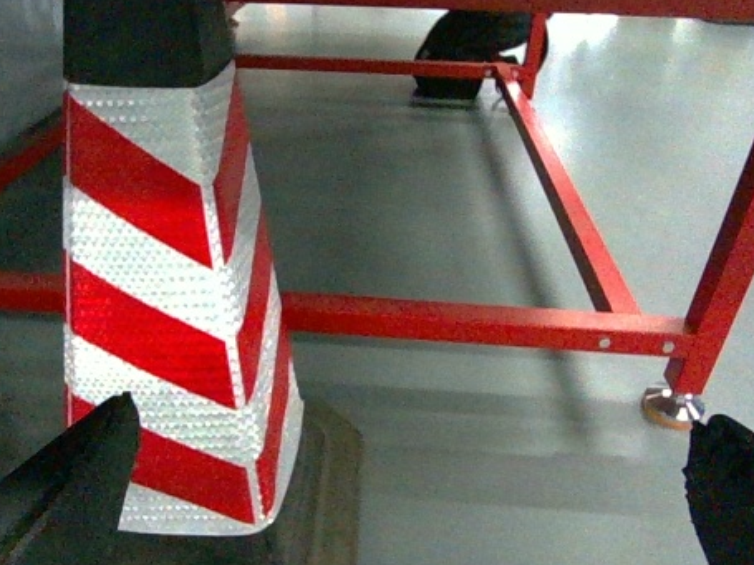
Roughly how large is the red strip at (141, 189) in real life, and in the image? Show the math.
Real size ~ 12.1 cm
Edge pixels: (68, 138), (206, 234)
Size in pixels = sqrt((206 - 68)**2 + (234 - 138)**2) = 168 px
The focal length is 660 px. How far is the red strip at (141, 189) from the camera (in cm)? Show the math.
Distance from the camera = focal length * real size / size in pixels = 660 * 12.1 / 168 = 47.5 cm
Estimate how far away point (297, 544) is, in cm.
68.3
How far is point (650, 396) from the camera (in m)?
0.916
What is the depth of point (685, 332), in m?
0.848
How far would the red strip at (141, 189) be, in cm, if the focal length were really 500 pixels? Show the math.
Distance from the camera = focal length * real size / size in pixels = 500 * 12.1 / 168 = 36.0 cm
